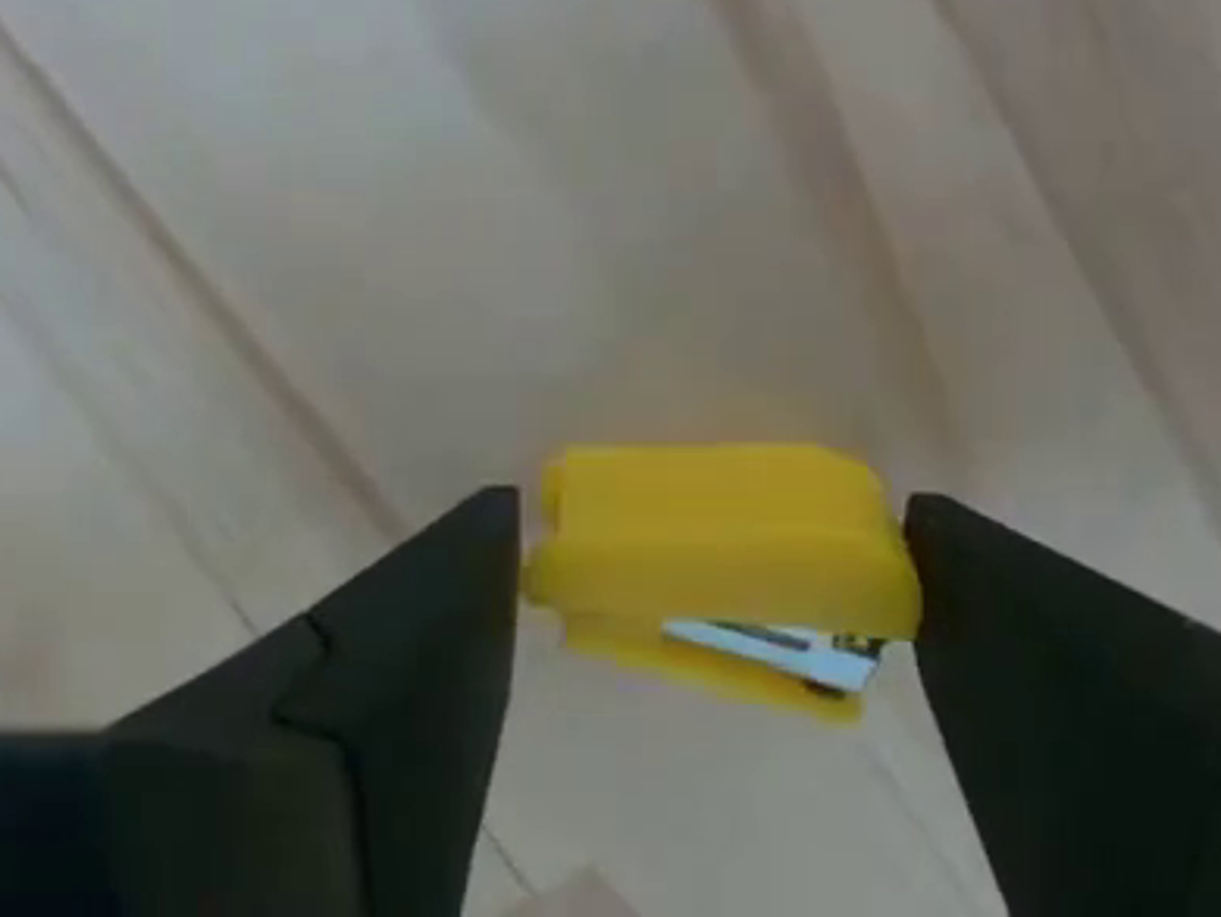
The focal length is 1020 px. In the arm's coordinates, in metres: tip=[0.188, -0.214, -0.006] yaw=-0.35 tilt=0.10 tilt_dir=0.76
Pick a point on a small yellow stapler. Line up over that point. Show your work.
Small yellow stapler: at (718, 543)
Going straight down, the gripper lands at: (715, 532)
Error right in the image ≈ -0.003 m
Error up in the image ≈ 0.008 m
Image right, in the arm's axes = (cos(yaw), sin(yaw)) = (cos(-0.35), sin(-0.35)) = (0.939, -0.343)
Image up, in the arm's axes = (-sin(yaw), cos(yaw)) = (0.343, 0.939)
Move = error right × image right + error up × image up = -0.003 × (0.939, -0.343) + 0.008 × (0.343, 0.939) = (0.000, 0.009) m
New position = tip + move = (0.188, -0.214) + (0.000, 0.009) = (0.188, -0.205) m
Distance to move = √(0.000² + 0.009²) = 0.009 m
Lined up already (within 0.02 m)? 0.009 < 0.02, so yes
